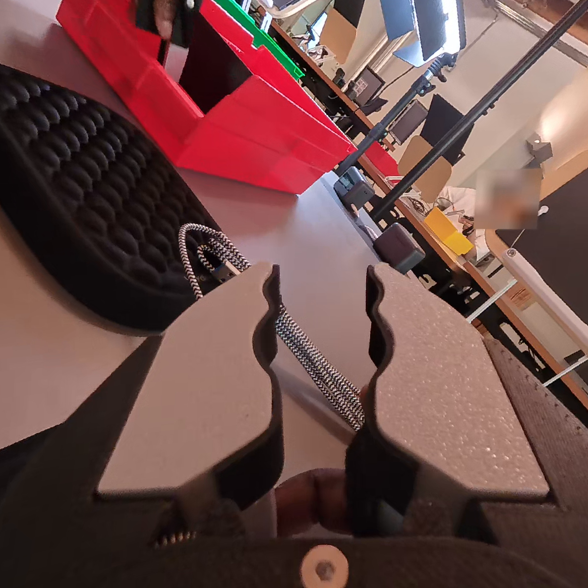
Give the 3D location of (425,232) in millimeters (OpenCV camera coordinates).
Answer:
(644, -297, 1909)

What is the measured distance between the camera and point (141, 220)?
227 mm

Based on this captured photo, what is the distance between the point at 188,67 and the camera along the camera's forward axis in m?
0.49

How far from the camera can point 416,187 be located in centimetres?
215.4

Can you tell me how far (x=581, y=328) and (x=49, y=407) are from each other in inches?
22.74

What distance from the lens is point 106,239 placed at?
7.73 inches

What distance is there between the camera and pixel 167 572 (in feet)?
0.17

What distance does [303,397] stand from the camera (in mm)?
257

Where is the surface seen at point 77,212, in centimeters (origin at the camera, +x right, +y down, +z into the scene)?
(-9.8, -3.7, 19.5)

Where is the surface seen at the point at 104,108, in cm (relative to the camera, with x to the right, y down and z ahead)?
(-12.7, -12.6, 28.6)

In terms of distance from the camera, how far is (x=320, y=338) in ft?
1.08

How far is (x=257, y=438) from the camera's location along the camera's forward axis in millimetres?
71

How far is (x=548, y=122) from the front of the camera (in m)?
4.65
